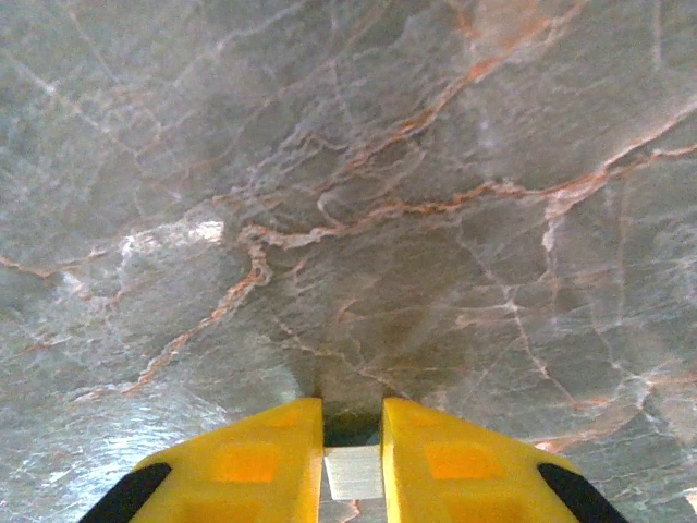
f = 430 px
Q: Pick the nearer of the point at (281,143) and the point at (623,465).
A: point at (281,143)
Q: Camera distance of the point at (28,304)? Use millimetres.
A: 76
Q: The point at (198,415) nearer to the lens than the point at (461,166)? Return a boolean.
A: False
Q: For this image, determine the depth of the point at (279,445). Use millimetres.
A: 70
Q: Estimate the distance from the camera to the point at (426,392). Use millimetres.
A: 89
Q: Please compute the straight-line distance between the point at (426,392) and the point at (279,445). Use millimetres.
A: 34
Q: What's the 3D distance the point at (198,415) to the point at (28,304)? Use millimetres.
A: 40
